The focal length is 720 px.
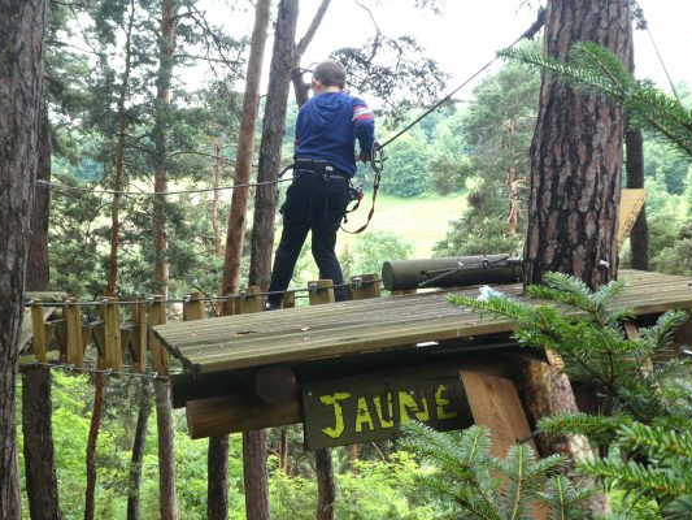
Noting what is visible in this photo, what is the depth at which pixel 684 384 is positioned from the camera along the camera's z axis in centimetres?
131

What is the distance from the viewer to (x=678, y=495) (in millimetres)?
674

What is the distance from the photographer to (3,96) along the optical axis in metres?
2.90

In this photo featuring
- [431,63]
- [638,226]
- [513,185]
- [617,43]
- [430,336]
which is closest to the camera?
[430,336]

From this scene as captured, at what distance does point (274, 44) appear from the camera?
727 cm

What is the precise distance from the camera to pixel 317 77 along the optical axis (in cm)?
484

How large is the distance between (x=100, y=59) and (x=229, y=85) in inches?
98.9

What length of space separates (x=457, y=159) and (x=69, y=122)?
9.76m

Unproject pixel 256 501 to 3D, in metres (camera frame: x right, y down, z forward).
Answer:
(-0.99, 2.67, 8.01)

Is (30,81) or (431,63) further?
(431,63)

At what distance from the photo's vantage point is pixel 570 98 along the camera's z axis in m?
3.19

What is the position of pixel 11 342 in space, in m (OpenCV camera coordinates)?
(-1.38, 0.34, 2.98)

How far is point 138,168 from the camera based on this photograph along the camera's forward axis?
11548mm

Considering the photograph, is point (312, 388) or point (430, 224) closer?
point (312, 388)

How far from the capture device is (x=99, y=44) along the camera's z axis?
455 inches

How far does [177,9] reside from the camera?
12.0m

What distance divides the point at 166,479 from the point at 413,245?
30363mm

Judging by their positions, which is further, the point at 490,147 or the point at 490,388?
the point at 490,147

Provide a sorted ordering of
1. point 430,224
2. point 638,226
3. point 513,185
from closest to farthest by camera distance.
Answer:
point 638,226, point 513,185, point 430,224

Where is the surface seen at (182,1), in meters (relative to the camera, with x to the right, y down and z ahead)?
(-2.51, -3.95, 11.09)

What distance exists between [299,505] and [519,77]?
11.0m

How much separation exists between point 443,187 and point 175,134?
26.5 ft

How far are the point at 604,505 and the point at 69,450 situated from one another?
38.2ft
